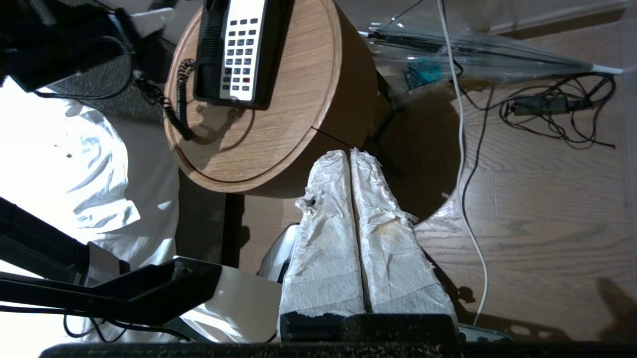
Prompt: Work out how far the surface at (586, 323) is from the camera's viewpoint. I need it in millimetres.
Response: Somewhere near 760 mm.

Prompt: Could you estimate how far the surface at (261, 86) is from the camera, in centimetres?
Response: The surface at (261, 86) sits about 50 cm away.

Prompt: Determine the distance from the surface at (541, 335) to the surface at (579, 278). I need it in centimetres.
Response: I'd say 17 cm.

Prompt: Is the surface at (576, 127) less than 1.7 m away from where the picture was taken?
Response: Yes.

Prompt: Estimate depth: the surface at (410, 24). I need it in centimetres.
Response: It's about 84 cm away.

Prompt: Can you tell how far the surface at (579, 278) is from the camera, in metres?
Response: Maybe 0.77 m.

